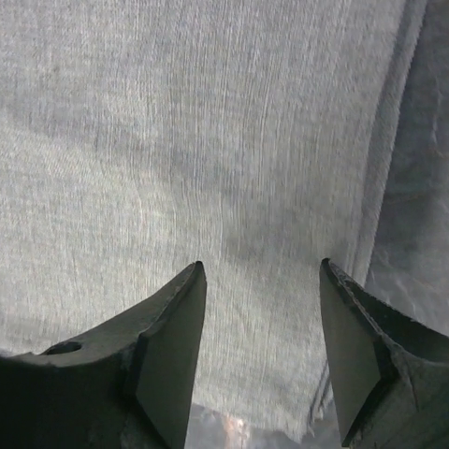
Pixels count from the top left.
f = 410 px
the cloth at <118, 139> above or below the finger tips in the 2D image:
above
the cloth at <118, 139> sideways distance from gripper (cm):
left by 5.7
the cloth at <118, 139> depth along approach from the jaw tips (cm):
4.6
